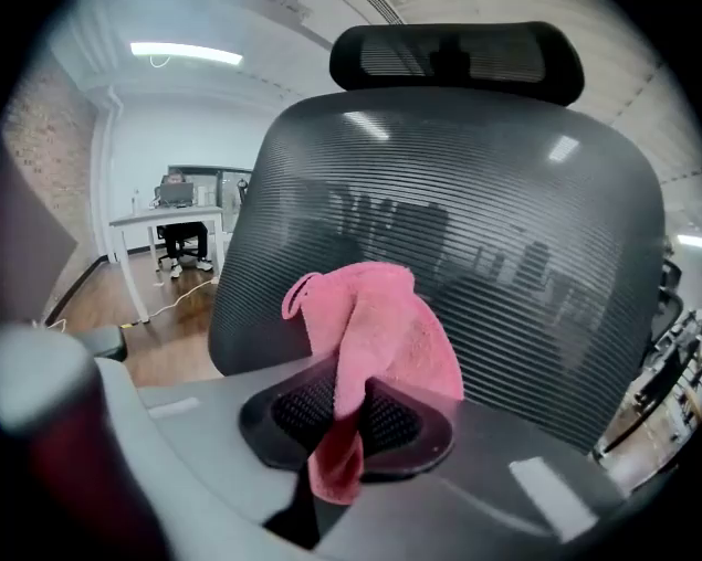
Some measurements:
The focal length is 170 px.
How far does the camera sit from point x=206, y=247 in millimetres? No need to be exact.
1598 mm
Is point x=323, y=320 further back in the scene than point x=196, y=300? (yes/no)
no
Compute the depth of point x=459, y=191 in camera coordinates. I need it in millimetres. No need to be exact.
91 mm
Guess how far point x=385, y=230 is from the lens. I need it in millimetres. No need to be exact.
114 mm
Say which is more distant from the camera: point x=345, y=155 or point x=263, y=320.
point x=263, y=320
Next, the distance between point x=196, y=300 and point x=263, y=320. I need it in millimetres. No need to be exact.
1582 mm
